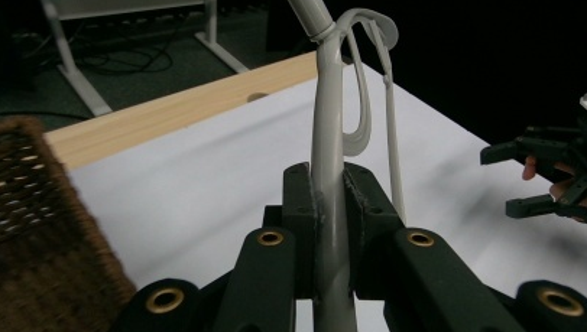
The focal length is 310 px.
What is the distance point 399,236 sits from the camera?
72 millimetres

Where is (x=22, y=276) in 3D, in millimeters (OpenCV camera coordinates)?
(-224, 92, 261)

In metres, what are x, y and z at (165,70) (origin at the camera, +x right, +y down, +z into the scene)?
(-0.700, -0.527, 1.730)

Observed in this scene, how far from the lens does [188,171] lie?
15.06 inches

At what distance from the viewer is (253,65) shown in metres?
1.931

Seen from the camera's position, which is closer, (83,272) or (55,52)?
(83,272)

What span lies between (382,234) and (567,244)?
48.7 cm

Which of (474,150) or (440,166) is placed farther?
(474,150)

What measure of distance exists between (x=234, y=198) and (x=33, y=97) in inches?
61.41

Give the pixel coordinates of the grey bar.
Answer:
[327, 104]

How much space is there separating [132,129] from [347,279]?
17.09 inches

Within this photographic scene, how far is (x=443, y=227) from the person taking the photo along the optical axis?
1.291 feet

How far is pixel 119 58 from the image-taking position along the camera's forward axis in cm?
172.7

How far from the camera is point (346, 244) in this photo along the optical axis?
86 millimetres

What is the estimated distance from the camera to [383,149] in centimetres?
47.9

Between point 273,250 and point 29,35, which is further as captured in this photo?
point 29,35

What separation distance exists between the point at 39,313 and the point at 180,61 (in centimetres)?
178.4

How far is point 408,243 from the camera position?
6.9cm
